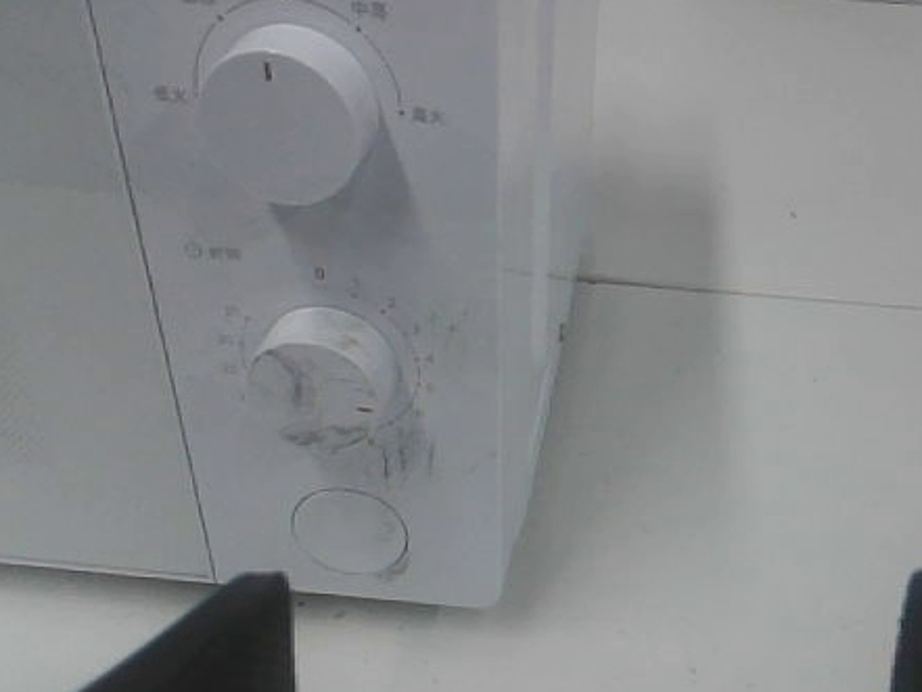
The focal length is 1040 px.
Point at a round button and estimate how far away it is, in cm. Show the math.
Pixel: (348, 529)
Edges: (293, 532), (406, 532)
Size in pixels = 406 - 293 = 113 px
Real size: about 3.5 cm
Distance from the camera = focal length * real size / size in pixels = 1040 * 3.5 / 113 = 32.2 cm
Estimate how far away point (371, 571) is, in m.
0.332
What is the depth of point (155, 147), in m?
0.256
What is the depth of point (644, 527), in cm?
39.9
